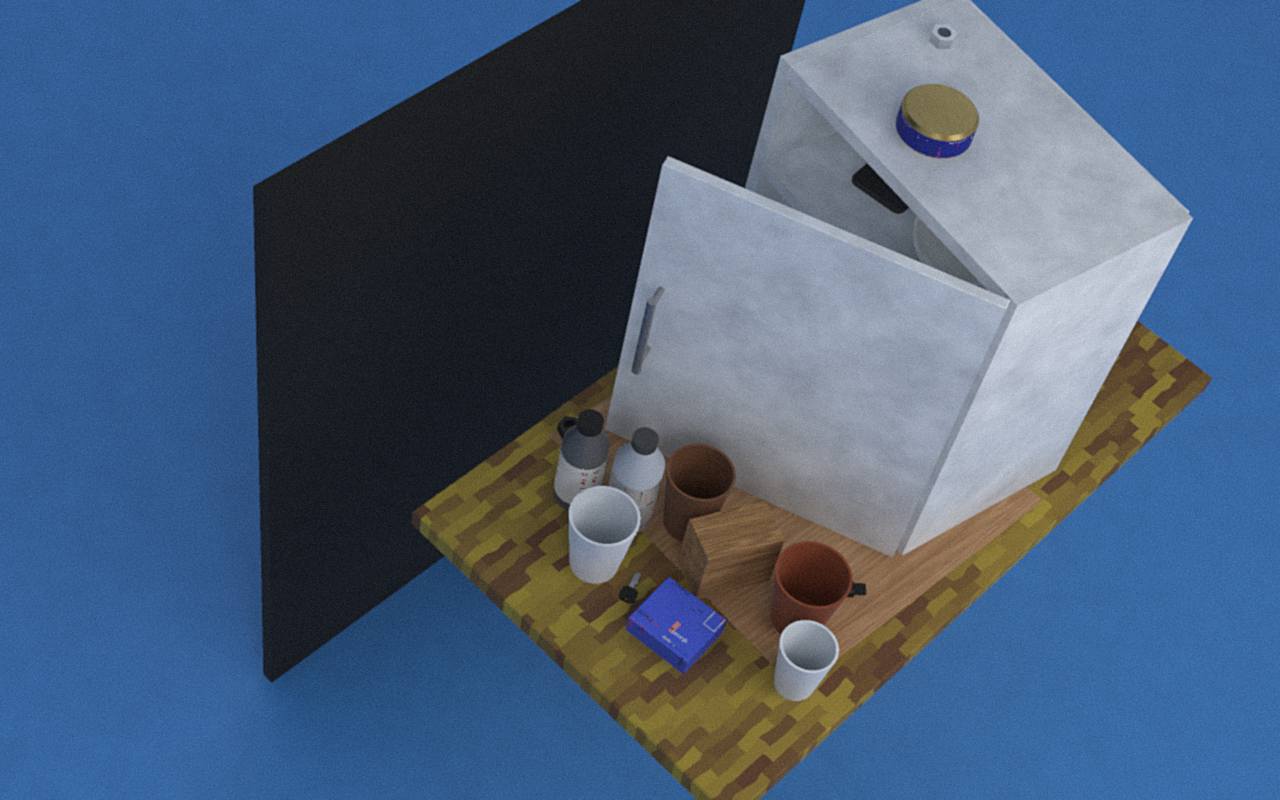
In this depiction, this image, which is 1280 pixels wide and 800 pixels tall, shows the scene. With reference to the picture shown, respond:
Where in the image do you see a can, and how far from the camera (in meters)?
(937,121), 2.069 meters

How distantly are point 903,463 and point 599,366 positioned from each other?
979 millimetres

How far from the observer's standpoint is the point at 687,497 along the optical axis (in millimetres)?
2224

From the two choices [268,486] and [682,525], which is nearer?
[682,525]

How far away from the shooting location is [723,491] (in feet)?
7.491

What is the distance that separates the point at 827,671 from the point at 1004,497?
0.402 metres

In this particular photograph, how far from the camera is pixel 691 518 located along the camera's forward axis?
226.2 cm

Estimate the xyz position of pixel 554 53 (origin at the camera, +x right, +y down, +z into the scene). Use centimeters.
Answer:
(-10.4, -42.0, 236.6)

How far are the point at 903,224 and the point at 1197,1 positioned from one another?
2.337 metres

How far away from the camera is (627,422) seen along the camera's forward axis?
236.4cm

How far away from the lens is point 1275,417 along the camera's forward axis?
11.743ft

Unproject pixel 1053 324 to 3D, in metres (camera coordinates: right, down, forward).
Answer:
(0.439, -0.080, 2.074)

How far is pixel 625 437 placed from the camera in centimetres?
238.8

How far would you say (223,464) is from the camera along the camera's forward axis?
3192 mm

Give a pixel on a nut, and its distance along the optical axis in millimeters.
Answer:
(942, 36), 2204 millimeters

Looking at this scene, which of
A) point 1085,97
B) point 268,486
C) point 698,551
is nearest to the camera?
point 698,551

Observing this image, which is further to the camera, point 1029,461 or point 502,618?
point 502,618

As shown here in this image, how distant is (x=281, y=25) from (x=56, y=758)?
1597 millimetres

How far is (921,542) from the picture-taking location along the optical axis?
2354 mm
